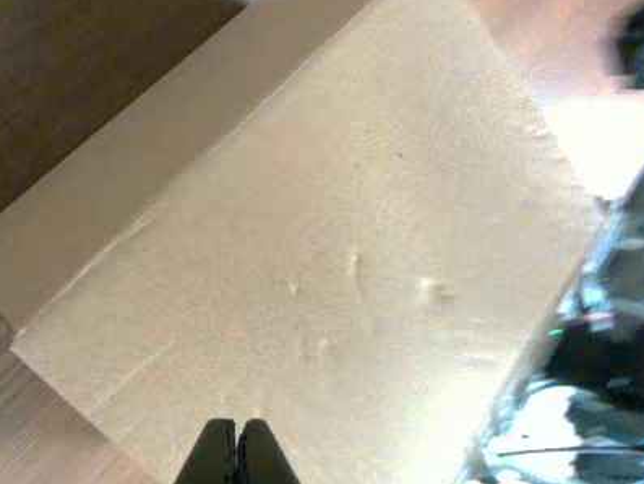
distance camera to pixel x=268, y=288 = 15.3 cm
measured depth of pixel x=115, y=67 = 22.1 cm
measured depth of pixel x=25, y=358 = 12.0 cm
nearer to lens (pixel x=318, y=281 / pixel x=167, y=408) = Pixel x=167, y=408
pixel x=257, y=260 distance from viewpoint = 15.2 cm
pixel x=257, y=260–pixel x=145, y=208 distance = 3.5 cm
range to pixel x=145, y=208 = 13.7 cm
